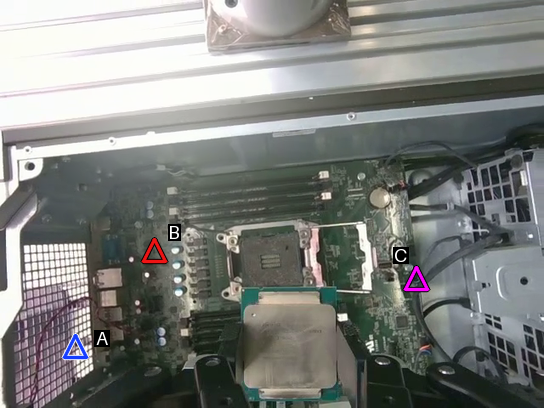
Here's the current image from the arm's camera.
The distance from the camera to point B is 34 cm.
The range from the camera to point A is 27 cm.
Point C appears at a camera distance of 32 cm.
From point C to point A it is 31 cm.
